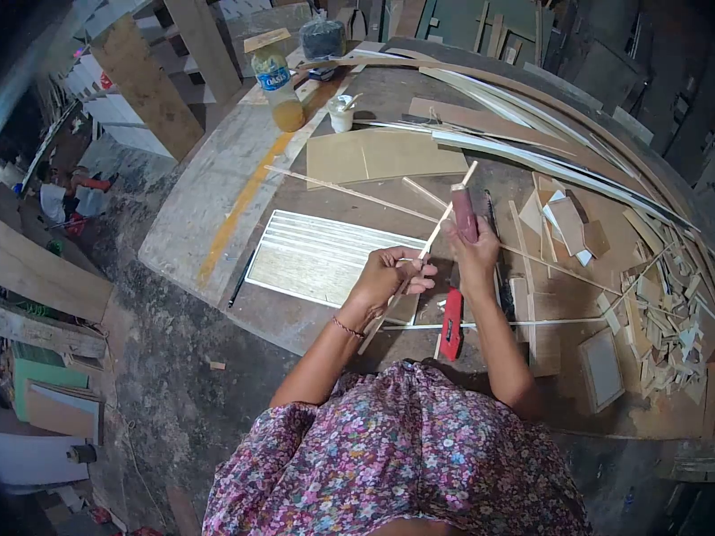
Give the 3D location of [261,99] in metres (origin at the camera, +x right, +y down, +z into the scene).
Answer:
(-0.359, -0.623, 0.830)

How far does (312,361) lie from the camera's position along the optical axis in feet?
1.07

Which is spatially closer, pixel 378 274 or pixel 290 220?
pixel 378 274

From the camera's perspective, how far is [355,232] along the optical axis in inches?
21.60

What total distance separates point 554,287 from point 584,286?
9.4 cm

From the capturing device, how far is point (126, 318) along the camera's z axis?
5.390 feet

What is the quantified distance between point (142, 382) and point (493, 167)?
2.39m

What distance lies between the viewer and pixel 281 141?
74.3cm

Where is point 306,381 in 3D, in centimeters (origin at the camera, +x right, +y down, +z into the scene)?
(-6.6, 14.4, 32.6)

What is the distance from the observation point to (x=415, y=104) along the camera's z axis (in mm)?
655

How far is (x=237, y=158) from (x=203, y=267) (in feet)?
1.15

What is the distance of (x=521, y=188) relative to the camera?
1.853 feet

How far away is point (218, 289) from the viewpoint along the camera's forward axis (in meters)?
0.59

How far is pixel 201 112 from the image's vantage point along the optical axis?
229.7 cm

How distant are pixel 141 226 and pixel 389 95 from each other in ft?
7.99

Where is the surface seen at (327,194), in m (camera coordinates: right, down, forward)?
(-0.065, -0.160, 0.583)

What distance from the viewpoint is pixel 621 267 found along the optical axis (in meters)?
0.48

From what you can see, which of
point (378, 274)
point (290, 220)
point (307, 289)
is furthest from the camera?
point (290, 220)

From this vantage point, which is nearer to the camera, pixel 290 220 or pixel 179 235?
pixel 290 220

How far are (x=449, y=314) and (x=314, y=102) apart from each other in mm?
784

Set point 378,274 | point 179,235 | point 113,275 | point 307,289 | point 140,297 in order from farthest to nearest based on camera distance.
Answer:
point 113,275 → point 140,297 → point 179,235 → point 307,289 → point 378,274

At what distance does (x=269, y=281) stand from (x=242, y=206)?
0.27m

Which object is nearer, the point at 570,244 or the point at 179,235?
the point at 570,244
